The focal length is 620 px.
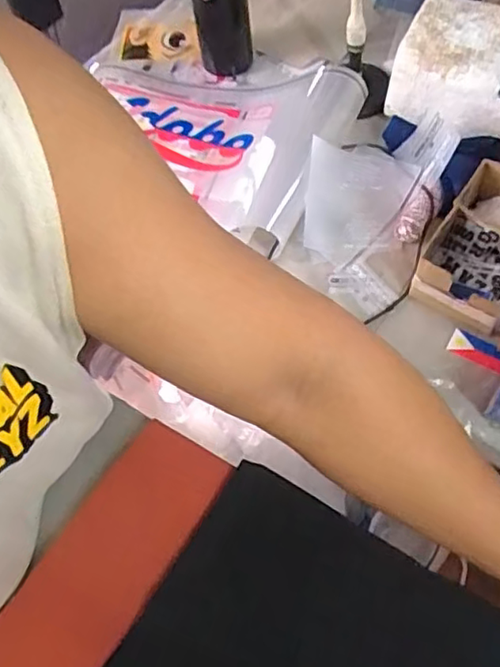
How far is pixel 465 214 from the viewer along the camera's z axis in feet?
2.26

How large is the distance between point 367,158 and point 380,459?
0.54 m

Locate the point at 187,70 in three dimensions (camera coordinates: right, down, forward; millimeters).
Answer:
(-99, -421, 977)

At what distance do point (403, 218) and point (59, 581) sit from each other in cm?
53.7

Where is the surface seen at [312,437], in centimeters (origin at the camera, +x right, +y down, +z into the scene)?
(3.7, 6.0, 36.3)

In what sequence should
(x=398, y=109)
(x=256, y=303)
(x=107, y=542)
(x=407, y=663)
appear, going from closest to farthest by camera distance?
(x=256, y=303) → (x=407, y=663) → (x=107, y=542) → (x=398, y=109)

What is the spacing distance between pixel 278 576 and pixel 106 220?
1.018ft

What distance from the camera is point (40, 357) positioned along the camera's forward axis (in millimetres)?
274

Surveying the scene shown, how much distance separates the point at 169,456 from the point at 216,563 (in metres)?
0.09

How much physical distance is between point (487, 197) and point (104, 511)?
574 mm

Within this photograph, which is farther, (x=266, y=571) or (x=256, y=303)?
(x=266, y=571)

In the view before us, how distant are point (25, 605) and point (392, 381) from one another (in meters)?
0.32

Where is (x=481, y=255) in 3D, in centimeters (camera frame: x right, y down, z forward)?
(26.3, -8.9, 69.1)

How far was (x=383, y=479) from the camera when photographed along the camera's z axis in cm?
37.6

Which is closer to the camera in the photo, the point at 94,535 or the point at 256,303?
the point at 256,303

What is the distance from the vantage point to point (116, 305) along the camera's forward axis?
27.7cm

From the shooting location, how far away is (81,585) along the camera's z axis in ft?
1.54

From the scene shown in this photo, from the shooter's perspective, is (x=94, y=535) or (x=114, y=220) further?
(x=94, y=535)

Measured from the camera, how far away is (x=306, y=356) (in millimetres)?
336

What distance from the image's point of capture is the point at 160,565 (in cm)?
47.0

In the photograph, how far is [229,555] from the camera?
463 mm

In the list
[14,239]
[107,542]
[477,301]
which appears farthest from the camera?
[477,301]

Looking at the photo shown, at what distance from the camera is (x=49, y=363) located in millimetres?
282
